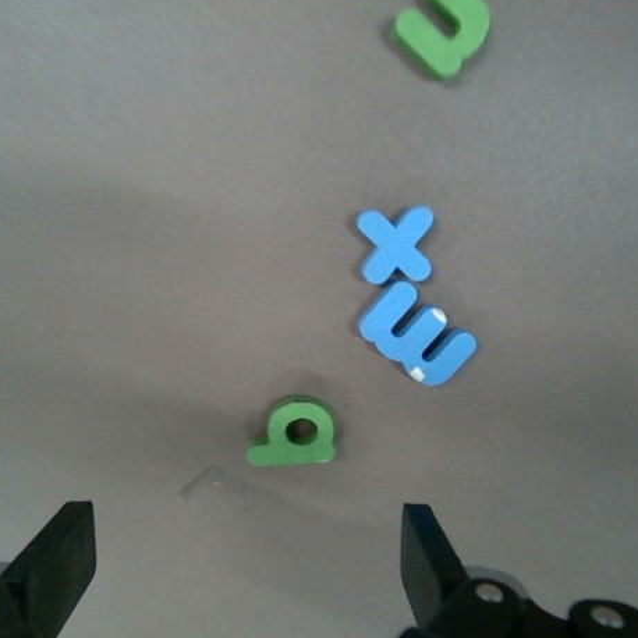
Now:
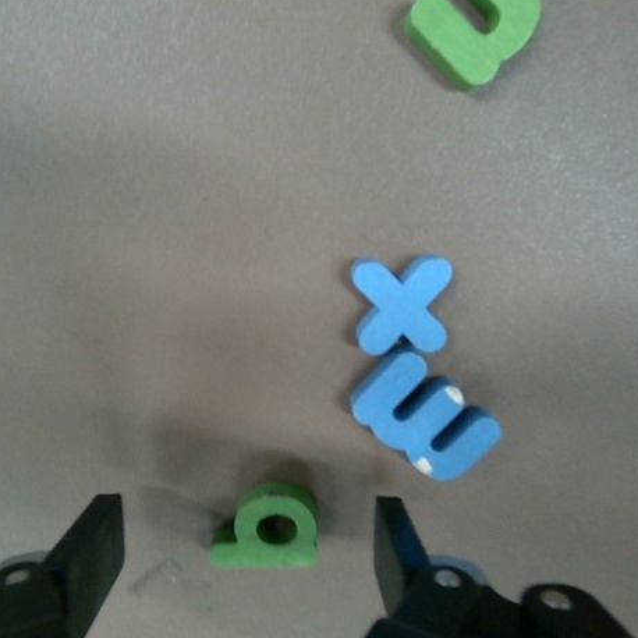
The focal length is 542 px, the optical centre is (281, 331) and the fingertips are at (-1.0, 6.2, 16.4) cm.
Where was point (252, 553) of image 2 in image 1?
[282, 452]
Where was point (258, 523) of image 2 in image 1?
[286, 426]
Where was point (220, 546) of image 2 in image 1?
[256, 448]
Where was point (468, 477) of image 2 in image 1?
[453, 381]
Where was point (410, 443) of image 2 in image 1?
[406, 355]
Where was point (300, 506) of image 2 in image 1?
[320, 410]
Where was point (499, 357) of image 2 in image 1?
[473, 285]
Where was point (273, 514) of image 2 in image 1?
[298, 418]
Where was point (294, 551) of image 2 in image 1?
[316, 449]
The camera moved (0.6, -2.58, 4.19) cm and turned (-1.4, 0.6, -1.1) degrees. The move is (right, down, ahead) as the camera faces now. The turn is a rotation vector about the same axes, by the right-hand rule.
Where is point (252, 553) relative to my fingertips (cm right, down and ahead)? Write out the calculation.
Same point in image 1: (282, 452)
Lens distortion: small
Without the rotation = (282, 452) rotated by (1.4, -0.6, 1.1) degrees = (274, 438)
Parallax in y = 438 - 553 = -115 px
Pixels from centre = 438 - 331 = 107 px
Depth = (focal length * move down - pixels from centre * move ahead) / parallax = (542 * (-2.58) - 107 * 4.19) / (-115) = (-1398.36 - 448.33) / (-115) = -1846.69 / (-115) = 16.1 cm
Right of the camera = (x - centre x) * depth / focal length = (252 - 281) * 16.1 / 542 = -0.9 cm
Down from the camera = (y - centre y) * depth / focal length = (553 - 331) * 16.1 / 542 = 6.6 cm
From the fingertips = (right, down, depth) - fingertips = (-0.9, 6.6, 16.1) - (-1.0, 6.2, 16.4) = (0.1, 0.4, -0.3) cm
Between the fingers? yes
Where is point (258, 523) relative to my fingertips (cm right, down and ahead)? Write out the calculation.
Same point in image 1: (286, 426)
Lens distortion: small
Without the rotation = (286, 426) rotated by (1.4, -0.6, 1.1) degrees = (279, 412)
Parallax in y = 412 - 523 = -111 px
Pixels from centre = 412 - 331 = 81 px
Depth = (focal length * move down - pixels from centre * move ahead) / parallax = (542 * (-2.58) - 81 * 4.19) / (-111) = (-1398.36 - 339.39) / (-111) = -1737.75 / (-111) = 15.7 cm
Right of the camera = (x - centre x) * depth / focal length = (258 - 281) * 15.7 / 542 = -0.7 cm
Down from the camera = (y - centre y) * depth / focal length = (523 - 331) * 15.7 / 542 = 5.6 cm
From the fingertips = (right, down, depth) - fingertips = (-0.7, 5.6, 15.7) - (-1.0, 6.2, 16.4) = (0.3, -0.6, -0.7) cm
Between the fingers? yes
